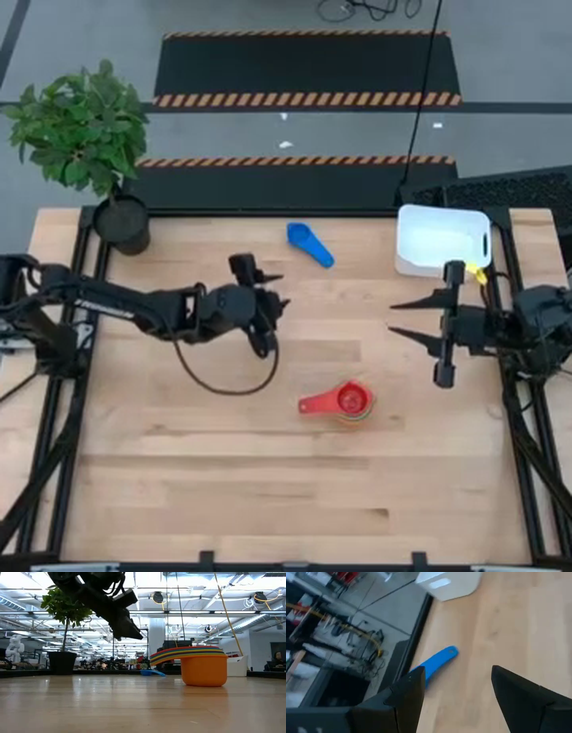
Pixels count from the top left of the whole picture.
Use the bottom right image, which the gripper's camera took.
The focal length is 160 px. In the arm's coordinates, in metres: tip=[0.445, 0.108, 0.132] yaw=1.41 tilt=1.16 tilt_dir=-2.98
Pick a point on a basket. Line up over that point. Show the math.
Basket: pixel (451, 575)
Going straight down, the gripper lands at: (520, 720)
Offset right in the picture ≈ -0.036 m
Offset up in the picture ≈ 0.274 m
Picture right, in the arm's axes = (cos(yaw), sin(yaw)) = (cos(1.41), sin(1.41)) = (0.160, 0.987)
Picture up, in the arm's axes = (-sin(yaw), cos(yaw)) = (-0.987, 0.160)
Move = offset right × picture right + offset up × picture up = -0.036 × (0.160, 0.987) + 0.274 × (-0.987, 0.160) = (-0.276, 0.008) m
New position = tip + move = (0.445, 0.108) + (-0.276, 0.008) = (0.169, 0.116) m
Length of the move = √((-0.276)² + 0.008²) = 0.276 m
Already lined up (within 0.02 m)? 0.276 ≥ 0.02, so no
